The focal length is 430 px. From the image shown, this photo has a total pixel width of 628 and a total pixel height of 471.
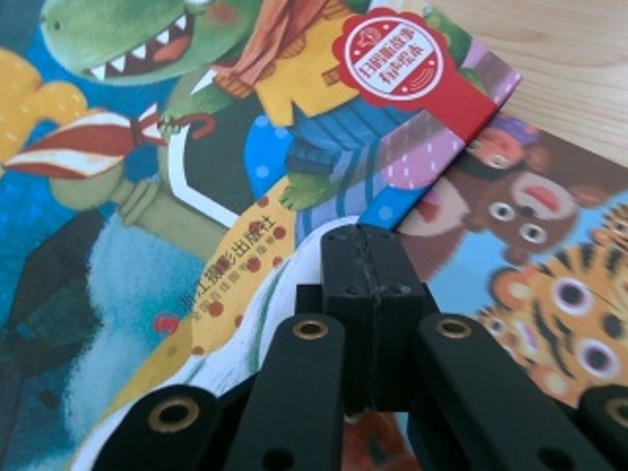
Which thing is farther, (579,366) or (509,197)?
(509,197)

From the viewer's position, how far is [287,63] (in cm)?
13.0

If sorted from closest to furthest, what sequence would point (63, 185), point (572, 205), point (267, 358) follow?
point (267, 358) < point (63, 185) < point (572, 205)

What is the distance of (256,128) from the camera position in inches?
4.27

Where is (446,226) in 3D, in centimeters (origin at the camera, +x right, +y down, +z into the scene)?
(3.7, -0.2, 11.8)

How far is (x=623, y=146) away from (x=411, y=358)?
127 mm

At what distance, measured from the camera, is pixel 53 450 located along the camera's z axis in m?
0.082

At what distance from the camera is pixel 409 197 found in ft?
0.389

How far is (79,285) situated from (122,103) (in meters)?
0.056

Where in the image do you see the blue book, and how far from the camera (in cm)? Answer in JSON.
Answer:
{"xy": [150, 148], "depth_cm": 10.2}

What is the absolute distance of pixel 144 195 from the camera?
0.099m

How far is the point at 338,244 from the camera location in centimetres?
8.9

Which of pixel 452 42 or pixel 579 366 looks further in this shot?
pixel 452 42

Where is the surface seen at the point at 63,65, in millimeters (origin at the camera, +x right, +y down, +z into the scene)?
(-70, -47, 119)

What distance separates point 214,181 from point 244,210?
0.40 inches

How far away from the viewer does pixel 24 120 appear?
11.4cm

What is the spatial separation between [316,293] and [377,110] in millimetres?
68

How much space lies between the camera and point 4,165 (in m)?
0.109
